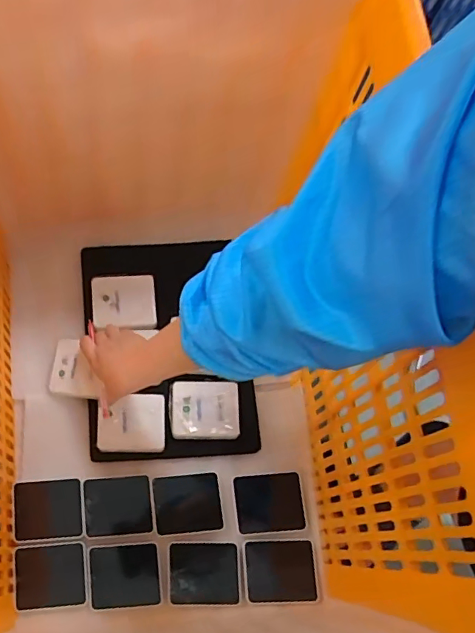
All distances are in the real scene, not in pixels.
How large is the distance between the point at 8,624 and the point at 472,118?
25.02 inches

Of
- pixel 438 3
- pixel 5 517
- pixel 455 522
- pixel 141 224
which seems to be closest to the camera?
pixel 455 522

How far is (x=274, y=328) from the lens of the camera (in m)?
0.416

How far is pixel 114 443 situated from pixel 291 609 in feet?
1.064

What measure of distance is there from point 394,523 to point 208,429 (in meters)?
0.279

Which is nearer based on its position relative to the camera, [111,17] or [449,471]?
[449,471]

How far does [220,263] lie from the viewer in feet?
1.455

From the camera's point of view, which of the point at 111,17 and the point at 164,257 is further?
the point at 164,257

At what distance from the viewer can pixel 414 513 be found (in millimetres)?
454

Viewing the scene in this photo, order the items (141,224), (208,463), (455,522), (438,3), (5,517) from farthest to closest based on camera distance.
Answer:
(438,3) > (141,224) > (208,463) > (5,517) > (455,522)

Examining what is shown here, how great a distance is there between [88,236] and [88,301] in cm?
10.6

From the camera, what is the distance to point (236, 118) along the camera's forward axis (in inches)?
27.75

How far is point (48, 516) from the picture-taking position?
1.923 feet

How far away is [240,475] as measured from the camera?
0.669m

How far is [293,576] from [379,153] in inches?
26.86

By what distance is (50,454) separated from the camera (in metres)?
0.630

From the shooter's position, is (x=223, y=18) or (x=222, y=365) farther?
(x=223, y=18)

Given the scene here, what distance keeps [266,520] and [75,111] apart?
37.34 inches

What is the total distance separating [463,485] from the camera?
40.0 centimetres

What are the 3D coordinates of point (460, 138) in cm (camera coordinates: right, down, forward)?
(9.5, -7.2, 27.1)

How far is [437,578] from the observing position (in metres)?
0.423

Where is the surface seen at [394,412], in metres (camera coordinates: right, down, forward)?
(0.146, 0.101, 0.495)

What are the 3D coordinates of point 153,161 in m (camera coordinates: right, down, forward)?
(-0.124, -0.197, 0.727)
